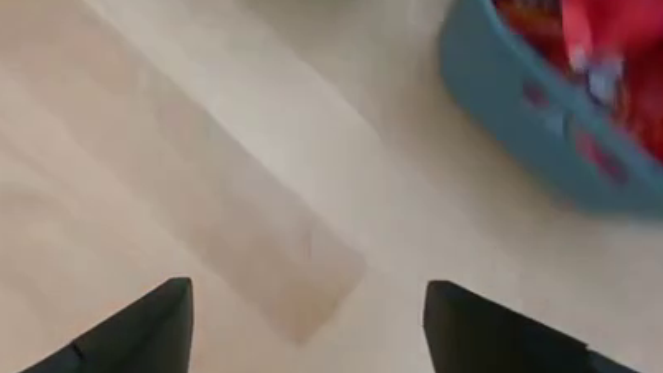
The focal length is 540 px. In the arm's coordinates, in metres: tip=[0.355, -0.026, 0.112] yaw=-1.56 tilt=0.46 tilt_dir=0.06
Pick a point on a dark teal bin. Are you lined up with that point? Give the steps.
Dark teal bin: at (535, 109)
Spot straight below the gripper: (292, 275)
Error right in the picture ~ 0.082 m
Error up in the picture ~ 0.058 m
Picture right, in the arm's axes = (cos(yaw), sin(yaw)) = (cos(-1.56), sin(-1.56)) = (0.011, -1.000)
Picture up, in the arm's axes = (-sin(yaw), cos(yaw)) = (1.000, 0.011)
Move = error right * picture right + error up * picture up = 0.082 * (0.011, -1.000) + 0.058 * (1.000, 0.011) = (0.059, -0.081) m
Target = tip + move = (0.355, -0.026) + (0.059, -0.081) = (0.414, -0.107) m
Length of the move = sqrt(0.059**2 + (-0.081)**2) = 0.100 m
Lined up (within 0.02 m)? 0.100 >= 0.02, so no
